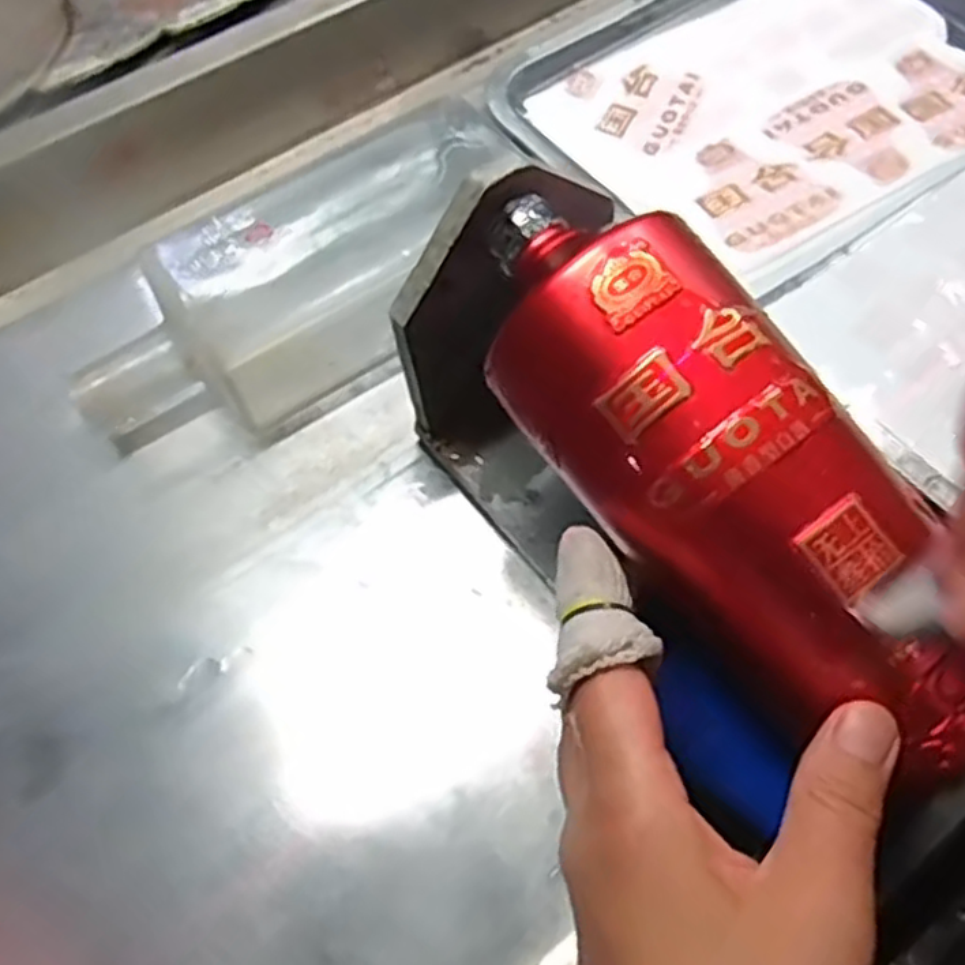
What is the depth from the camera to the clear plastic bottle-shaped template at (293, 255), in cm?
40.6
